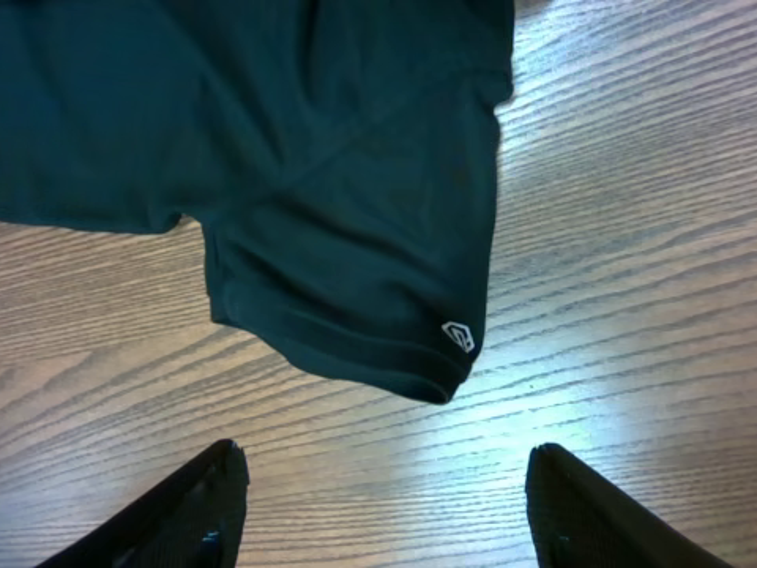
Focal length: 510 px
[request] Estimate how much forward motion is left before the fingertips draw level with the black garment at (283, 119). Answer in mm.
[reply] 174 mm.
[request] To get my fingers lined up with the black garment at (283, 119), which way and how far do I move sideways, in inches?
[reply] Left: 1.9 in.
